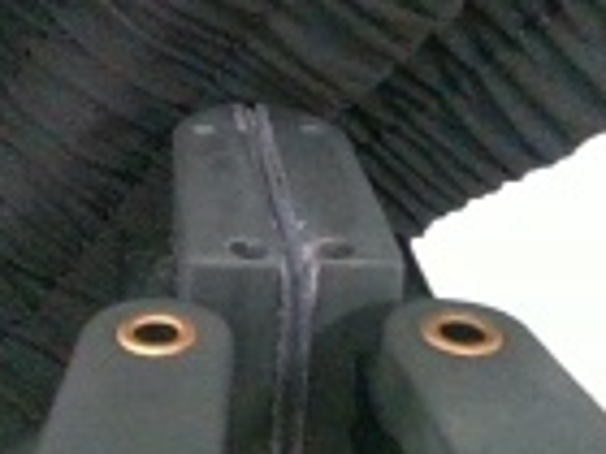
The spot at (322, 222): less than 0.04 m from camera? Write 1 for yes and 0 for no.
0
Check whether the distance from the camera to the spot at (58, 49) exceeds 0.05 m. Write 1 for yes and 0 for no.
1
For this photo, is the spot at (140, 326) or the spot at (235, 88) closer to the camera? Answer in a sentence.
Of the spot at (140, 326) and the spot at (235, 88), the one in front from the camera's view is the spot at (140, 326).
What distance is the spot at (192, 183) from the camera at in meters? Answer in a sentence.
From where the picture was taken, the spot at (192, 183) is about 0.08 m away.
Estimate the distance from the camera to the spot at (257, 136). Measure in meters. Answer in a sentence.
Along the camera's viewing axis, the spot at (257, 136) is 0.09 m out.
